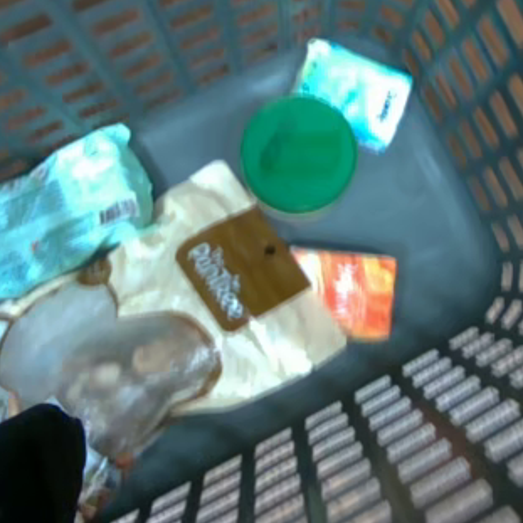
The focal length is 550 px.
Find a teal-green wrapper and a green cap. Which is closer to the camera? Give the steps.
Teal-green wrapper: pixel (71, 209), depth ≈ 34.7 cm
Green cap: pixel (300, 143), depth ≈ 30.5 cm
Comparison: 30.5 < 34.7
Closer to the camera: green cap
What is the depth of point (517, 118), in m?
0.29
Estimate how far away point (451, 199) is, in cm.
39.8
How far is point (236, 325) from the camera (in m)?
0.34
